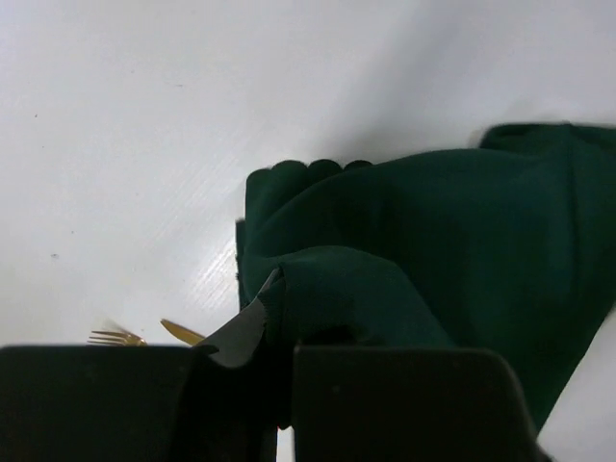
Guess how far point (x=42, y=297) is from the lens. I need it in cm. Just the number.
39.0
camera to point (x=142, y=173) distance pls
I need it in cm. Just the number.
36.5
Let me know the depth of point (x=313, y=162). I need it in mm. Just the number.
356
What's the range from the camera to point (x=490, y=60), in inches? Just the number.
13.0
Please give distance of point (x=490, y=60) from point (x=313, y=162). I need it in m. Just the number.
0.180
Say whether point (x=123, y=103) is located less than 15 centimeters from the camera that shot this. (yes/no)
no
